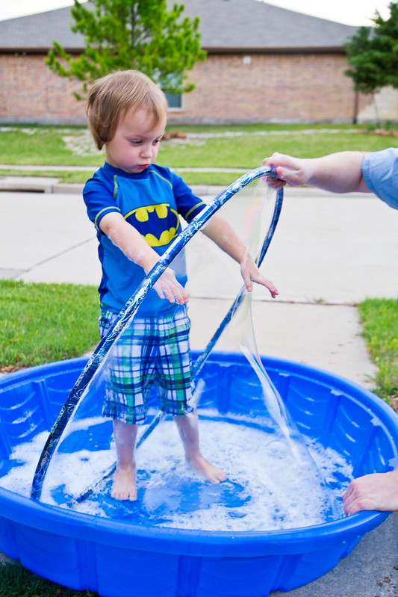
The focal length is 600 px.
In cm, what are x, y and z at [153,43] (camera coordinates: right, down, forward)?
(-118, -657, 1555)

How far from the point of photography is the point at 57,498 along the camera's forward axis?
76.3 inches

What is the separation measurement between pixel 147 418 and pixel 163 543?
1118mm

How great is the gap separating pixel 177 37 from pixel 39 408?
1529cm

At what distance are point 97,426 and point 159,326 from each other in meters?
0.40

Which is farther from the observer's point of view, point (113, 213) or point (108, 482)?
point (108, 482)

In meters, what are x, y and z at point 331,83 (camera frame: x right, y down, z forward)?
(4.77, -7.76, 21.75)

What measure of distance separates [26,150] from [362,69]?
35.9 feet

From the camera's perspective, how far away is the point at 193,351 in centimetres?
270

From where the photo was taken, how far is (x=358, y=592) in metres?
1.57

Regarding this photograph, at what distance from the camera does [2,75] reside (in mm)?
22297

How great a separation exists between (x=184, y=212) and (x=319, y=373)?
937 millimetres

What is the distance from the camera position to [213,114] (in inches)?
866

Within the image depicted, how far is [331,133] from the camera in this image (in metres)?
17.0

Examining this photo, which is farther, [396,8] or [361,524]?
[396,8]

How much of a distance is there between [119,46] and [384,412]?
1581cm

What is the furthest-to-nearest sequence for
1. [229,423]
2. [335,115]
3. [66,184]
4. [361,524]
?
[335,115], [66,184], [229,423], [361,524]

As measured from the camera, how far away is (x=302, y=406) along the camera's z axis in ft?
8.54

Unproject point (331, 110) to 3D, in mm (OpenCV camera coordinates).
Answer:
(4828, -6808, 21891)

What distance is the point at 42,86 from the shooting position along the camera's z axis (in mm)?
21984

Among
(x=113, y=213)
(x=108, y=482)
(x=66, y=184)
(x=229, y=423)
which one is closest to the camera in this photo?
(x=113, y=213)

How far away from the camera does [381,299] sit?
13.3ft

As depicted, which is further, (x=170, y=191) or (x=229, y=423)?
(x=229, y=423)
